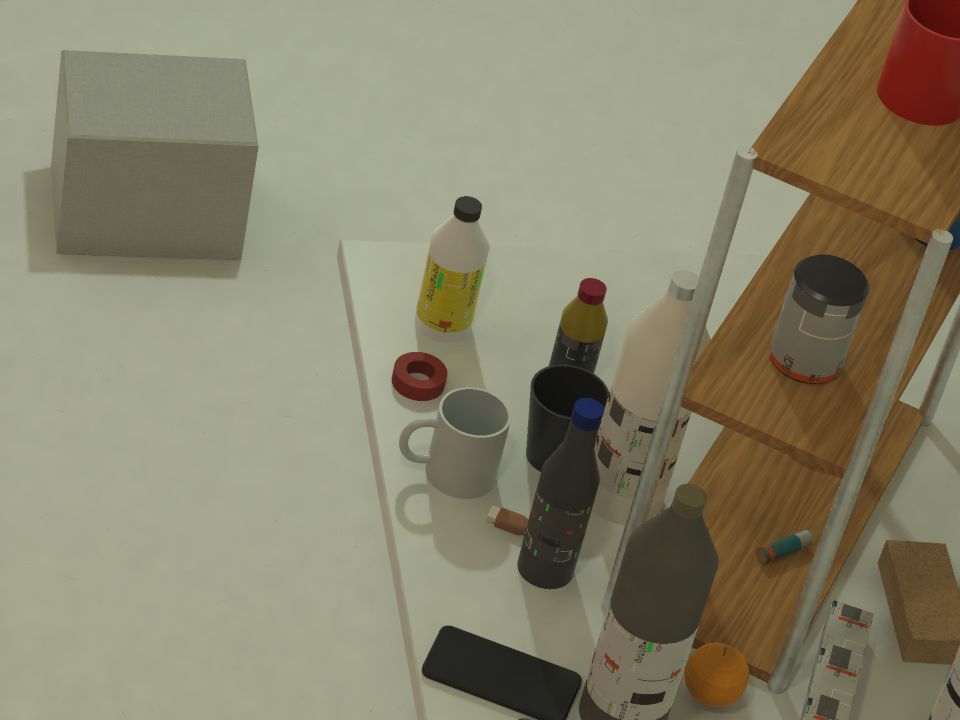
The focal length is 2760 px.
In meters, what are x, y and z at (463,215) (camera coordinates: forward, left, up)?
(3.023, 0.018, 0.158)

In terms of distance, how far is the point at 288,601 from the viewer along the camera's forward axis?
3.79 meters

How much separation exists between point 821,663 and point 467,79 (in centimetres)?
215.8

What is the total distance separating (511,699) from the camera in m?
2.73

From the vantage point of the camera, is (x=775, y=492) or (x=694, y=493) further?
(x=775, y=492)

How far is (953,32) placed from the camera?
2.56 m

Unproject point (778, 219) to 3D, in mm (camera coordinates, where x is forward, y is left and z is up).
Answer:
(4629, -501, 236)

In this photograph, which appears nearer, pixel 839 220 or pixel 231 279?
pixel 839 220

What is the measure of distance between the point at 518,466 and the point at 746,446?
0.26 metres

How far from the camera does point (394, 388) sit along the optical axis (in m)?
3.05

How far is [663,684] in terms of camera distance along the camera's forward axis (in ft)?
8.73

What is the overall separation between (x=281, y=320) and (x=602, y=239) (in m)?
0.59

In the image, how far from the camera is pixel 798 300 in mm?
2644

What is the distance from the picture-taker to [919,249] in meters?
2.89

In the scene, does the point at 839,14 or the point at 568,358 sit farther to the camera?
the point at 839,14

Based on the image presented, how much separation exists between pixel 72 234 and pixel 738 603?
1673 mm

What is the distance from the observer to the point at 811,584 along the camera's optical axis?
2703 millimetres

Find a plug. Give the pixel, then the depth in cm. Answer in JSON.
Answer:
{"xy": [507, 520], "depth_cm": 290.5}
